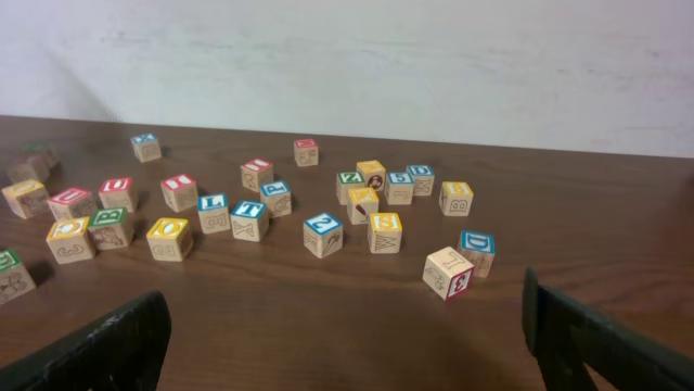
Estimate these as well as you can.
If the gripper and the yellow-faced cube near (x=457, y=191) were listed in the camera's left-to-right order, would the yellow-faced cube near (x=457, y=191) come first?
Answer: no
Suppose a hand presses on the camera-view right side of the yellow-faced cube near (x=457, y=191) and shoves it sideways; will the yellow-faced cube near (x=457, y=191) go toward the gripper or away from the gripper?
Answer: toward the gripper
